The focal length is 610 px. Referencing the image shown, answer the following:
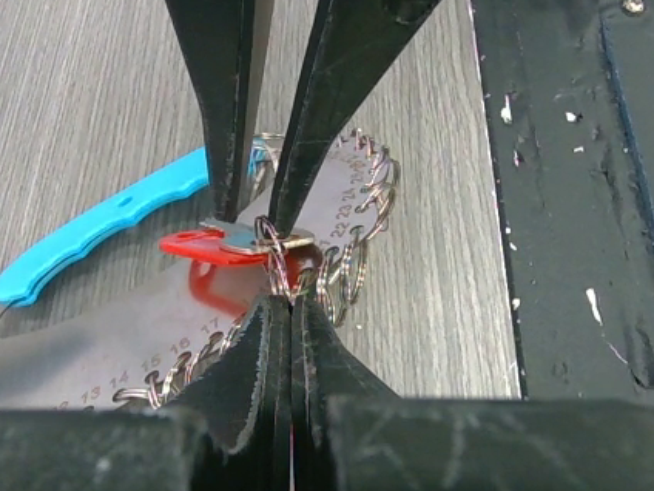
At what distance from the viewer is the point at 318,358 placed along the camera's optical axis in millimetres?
101

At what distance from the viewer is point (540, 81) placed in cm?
28.2

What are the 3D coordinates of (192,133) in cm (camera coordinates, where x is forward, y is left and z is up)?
(26.9, 6.0, 5.0)

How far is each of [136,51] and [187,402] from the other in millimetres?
247

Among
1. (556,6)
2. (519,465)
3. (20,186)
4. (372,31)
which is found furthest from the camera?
(556,6)

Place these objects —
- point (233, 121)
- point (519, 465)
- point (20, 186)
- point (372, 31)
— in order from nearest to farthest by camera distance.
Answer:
point (519, 465) < point (372, 31) < point (233, 121) < point (20, 186)

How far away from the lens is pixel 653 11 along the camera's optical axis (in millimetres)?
299

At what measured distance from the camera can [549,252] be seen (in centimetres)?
24.5

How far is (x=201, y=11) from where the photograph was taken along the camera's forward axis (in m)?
0.105

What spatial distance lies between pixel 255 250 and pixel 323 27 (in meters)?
0.062

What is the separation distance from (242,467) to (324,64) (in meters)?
0.083

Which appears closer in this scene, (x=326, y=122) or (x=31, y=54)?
(x=326, y=122)

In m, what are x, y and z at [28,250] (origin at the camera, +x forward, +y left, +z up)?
(0.233, 0.117, -0.002)

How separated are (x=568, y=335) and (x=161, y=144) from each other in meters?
0.185

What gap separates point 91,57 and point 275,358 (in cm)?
24.1

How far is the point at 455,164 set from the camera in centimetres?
26.3

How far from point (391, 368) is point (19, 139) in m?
0.192

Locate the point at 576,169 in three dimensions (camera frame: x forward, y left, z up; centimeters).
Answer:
(26.2, -10.6, 3.3)

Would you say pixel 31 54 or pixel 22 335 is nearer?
pixel 22 335

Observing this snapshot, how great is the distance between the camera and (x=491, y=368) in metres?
0.224

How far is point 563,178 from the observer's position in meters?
0.260

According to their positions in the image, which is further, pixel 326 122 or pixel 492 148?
pixel 492 148

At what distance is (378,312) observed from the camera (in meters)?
0.233
